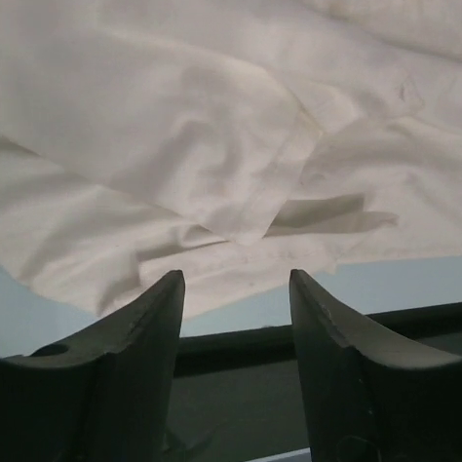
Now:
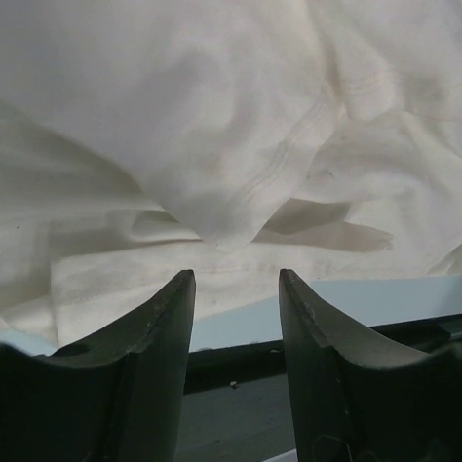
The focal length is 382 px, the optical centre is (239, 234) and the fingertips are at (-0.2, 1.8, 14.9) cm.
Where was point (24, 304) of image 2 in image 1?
[128, 291]
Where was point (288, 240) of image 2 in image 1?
[298, 231]
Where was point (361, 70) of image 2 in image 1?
[317, 99]
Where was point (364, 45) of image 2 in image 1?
[312, 83]
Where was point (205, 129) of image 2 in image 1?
[207, 167]
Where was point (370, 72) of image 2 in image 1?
[325, 99]
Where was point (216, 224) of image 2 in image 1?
[234, 228]
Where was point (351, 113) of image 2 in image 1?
[324, 129]
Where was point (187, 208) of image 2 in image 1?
[211, 220]
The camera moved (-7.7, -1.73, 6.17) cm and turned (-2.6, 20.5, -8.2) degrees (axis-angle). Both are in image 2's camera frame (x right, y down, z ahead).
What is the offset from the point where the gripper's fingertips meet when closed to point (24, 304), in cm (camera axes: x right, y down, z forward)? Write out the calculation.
In image 1: (128, 291)
Lens distortion: small
Corrected for the turn = (128, 291) rotated by (2.6, -20.5, 8.2) degrees = (-52, 252)
Shift in x = -52 - 24 = -76 px
Pixels from centre = -52 - 239 = -291 px
Depth = (focal length * move right - pixels from centre * move ahead) / shift = (382 * (-7.7) - (-291) * 6.17) / (-76) = (-2941.4 - (-1795.47)) / (-76) = -1145.93 / (-76) = 15.1 cm
Right of the camera = (x - centre x) * depth / focal length = (24 - 239) * 15.1 / 382 = -8.5 cm
Down from the camera = (y - centre y) * depth / focal length = (304 - 234) * 15.1 / 382 = 2.8 cm
Offset = (right, down, depth) - fingertips = (-8.5, 2.8, 15.1) - (-0.2, 1.8, 14.9) = (-8.3, 1.0, 0.2) cm
Between the fingers? no
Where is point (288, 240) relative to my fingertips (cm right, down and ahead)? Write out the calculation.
In image 1: (298, 231)
Lens distortion: small
Corrected for the turn = (298, 231) rotated by (2.6, -20.5, 8.2) degrees = (161, 212)
Shift in x = 161 - 288 = -127 px
Pixels from centre = 161 - 239 = -78 px
Depth = (focal length * move right - pixels from centre * move ahead) / shift = (382 * (-7.7) - (-78) * 6.17) / (-127) = (-2941.4 - (-481.26)) / (-127) = -2460.14 / (-127) = 19.4 cm
Right of the camera = (x - centre x) * depth / focal length = (288 - 239) * 19.4 / 382 = 2.5 cm
Down from the camera = (y - centre y) * depth / focal length = (240 - 234) * 19.4 / 382 = 0.3 cm
Offset = (right, down, depth) - fingertips = (2.5, 0.3, 19.4) - (-0.2, 1.8, 14.9) = (2.7, -1.5, 4.5) cm
Between the fingers? no
